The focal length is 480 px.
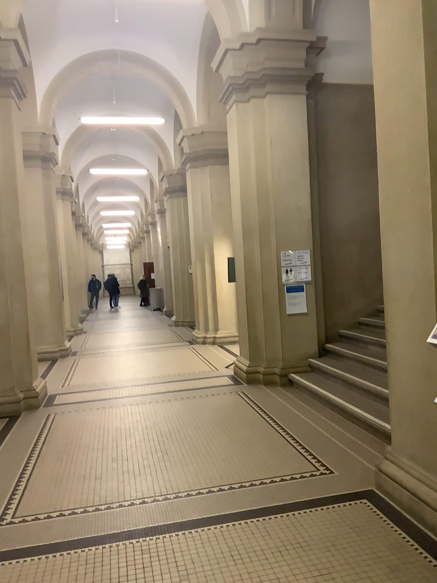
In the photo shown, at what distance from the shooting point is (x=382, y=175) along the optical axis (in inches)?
123

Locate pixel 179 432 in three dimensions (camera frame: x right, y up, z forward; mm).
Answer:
(-372, -1455, 4766)

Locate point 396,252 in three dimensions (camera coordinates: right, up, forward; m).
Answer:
(1.15, 0.21, 3.12)

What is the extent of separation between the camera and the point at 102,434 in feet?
15.7

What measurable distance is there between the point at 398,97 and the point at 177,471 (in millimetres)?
3121

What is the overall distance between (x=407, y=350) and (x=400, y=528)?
1.05m

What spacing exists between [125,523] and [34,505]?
77cm

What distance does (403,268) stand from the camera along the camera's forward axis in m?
3.10

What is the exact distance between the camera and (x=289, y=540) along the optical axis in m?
2.80

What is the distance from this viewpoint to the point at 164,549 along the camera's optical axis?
2.77 metres

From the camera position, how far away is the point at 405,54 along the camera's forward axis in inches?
113

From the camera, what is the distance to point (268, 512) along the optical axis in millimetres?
3123

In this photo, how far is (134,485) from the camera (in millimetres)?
3646

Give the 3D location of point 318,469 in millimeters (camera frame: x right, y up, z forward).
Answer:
(782, -1423, 3736)

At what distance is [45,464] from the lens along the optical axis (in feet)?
13.5

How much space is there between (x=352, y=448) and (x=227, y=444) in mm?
1100
